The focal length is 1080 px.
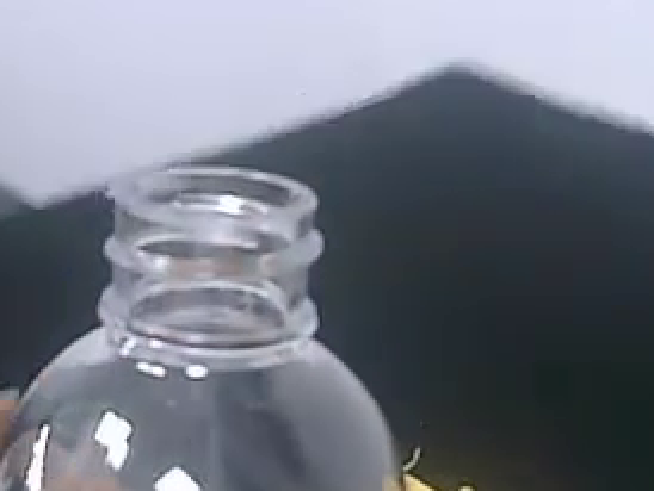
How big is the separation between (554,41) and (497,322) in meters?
0.328

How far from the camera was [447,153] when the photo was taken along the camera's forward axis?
0.737m

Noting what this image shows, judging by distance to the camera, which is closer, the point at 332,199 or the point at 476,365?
the point at 476,365

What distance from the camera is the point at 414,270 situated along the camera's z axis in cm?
58.6

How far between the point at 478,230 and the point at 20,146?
0.802 metres

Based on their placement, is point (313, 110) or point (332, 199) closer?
point (332, 199)

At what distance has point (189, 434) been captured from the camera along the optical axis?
10.2 centimetres

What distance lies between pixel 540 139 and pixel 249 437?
686 mm

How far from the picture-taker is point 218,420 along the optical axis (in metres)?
0.103

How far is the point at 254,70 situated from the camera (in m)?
0.999

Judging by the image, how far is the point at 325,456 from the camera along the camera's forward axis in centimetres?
10.7

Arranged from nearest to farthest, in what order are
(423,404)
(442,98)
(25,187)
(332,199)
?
1. (423,404)
2. (332,199)
3. (442,98)
4. (25,187)

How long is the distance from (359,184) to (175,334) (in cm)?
58.2

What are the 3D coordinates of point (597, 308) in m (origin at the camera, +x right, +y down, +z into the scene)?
(0.131, 0.032, 0.559)

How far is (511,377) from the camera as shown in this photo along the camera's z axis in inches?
19.68

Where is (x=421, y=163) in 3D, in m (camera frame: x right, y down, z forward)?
(0.060, -0.053, 0.721)

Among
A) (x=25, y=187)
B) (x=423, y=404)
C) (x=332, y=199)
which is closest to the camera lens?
(x=423, y=404)

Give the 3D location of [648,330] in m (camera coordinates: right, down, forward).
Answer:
(0.150, 0.041, 0.545)

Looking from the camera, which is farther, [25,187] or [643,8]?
[25,187]

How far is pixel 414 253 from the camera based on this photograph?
604mm

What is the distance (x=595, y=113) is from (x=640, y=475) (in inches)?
15.97

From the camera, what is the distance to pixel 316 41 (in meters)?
0.944

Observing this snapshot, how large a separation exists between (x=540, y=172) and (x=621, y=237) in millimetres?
95
